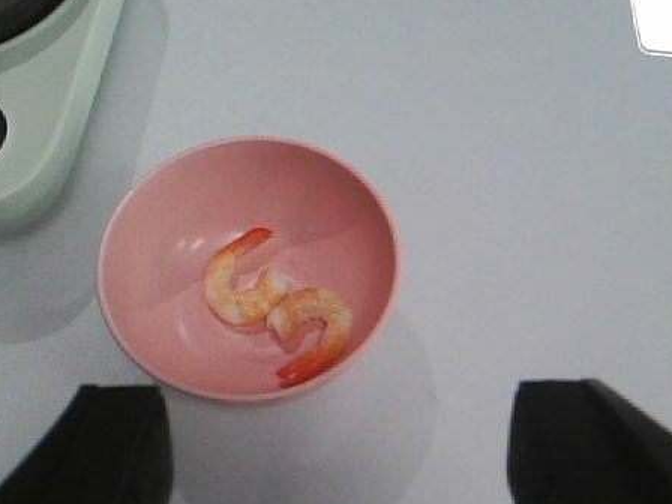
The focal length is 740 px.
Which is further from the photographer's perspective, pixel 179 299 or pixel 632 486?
pixel 179 299

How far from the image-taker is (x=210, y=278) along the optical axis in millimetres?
377

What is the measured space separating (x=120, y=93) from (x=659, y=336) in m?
0.336

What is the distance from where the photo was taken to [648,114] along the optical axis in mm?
458

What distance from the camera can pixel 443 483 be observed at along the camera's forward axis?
1.130 ft

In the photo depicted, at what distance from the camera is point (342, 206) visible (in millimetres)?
367

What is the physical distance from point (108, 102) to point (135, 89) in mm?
19

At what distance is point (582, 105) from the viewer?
0.460m

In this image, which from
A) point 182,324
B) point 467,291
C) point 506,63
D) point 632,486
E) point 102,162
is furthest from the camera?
point 506,63

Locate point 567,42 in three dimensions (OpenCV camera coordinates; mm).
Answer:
(152, -137, 487)

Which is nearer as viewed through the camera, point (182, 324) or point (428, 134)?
point (182, 324)

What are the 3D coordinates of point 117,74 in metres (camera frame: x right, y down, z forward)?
(-0.137, -0.111, 0.459)

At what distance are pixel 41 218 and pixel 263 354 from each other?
0.496 ft

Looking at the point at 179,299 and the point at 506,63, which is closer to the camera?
the point at 179,299

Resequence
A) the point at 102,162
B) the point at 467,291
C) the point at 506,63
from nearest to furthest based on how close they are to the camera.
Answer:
1. the point at 467,291
2. the point at 102,162
3. the point at 506,63

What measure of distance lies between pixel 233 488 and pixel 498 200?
21.3cm

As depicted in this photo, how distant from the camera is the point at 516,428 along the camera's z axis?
0.112m

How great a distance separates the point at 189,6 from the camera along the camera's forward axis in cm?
49.1

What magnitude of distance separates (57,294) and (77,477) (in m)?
0.316

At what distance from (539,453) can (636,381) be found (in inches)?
11.72

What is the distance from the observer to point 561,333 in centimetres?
38.4

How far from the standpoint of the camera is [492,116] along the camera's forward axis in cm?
45.4

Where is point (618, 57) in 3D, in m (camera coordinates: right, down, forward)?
(0.182, -0.126, 0.481)
